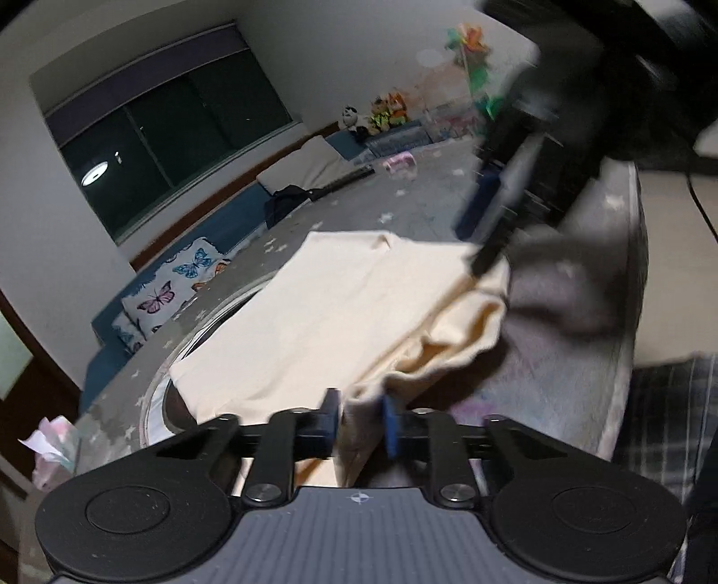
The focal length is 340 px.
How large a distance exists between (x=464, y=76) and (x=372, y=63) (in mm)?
724

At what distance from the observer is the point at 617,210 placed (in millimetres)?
210

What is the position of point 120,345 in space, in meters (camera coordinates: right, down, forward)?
(-1.285, 0.160, 1.423)

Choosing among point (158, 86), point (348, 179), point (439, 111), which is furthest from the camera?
point (158, 86)

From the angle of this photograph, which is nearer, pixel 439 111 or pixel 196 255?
pixel 196 255

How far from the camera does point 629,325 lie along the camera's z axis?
5.40 inches

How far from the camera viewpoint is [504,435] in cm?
8.1

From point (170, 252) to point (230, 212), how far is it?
1.416 feet

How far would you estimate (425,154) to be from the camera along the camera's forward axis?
2.008ft

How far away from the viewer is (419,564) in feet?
0.134

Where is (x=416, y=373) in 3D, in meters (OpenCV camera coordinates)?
(0.027, 0.030, 0.165)

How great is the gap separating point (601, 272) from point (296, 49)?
3045 millimetres

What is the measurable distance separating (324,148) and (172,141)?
134.4cm

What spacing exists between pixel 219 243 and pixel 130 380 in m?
1.492

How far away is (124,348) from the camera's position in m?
1.423

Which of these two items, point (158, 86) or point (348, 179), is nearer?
point (348, 179)

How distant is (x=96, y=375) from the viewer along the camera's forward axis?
42.83 inches

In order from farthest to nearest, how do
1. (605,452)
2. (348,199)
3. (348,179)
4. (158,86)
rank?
(158,86) → (348,179) → (348,199) → (605,452)

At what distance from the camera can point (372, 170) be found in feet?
2.216

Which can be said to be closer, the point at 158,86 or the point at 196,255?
the point at 196,255

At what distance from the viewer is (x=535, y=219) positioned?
0.153 metres

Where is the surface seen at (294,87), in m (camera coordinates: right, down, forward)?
(-0.624, -2.076, 2.486)

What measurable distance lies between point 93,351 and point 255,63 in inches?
113.37
